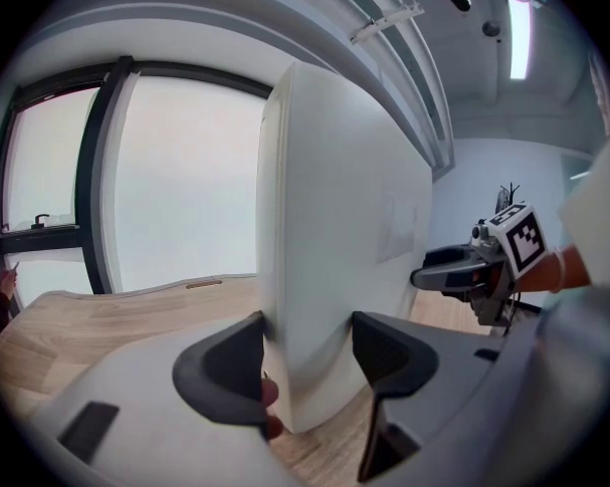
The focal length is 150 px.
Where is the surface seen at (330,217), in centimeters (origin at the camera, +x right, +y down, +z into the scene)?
(1.2, -1.2, 7.1)

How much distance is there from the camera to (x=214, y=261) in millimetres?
810

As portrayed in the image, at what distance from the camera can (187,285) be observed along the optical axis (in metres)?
0.429

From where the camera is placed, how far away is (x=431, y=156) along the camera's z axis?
1683 millimetres

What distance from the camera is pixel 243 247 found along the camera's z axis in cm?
90.4

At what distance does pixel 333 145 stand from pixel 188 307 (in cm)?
45.8

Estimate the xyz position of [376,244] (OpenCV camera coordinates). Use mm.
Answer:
(47, 1, 95)

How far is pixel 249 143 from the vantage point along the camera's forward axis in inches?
30.77

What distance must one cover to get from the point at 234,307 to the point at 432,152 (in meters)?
2.776

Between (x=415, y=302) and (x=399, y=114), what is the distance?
1.671m

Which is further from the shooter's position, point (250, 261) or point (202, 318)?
point (250, 261)

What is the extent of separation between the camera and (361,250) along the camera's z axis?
8.8 cm

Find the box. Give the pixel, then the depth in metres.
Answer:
[341,242], 0.077 metres

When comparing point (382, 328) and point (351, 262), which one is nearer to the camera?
point (382, 328)

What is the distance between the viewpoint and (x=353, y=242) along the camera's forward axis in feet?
0.270

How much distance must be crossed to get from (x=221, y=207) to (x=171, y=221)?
10.97 inches

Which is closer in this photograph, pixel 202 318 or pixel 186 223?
pixel 202 318

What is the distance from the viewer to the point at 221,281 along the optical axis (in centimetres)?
49.1
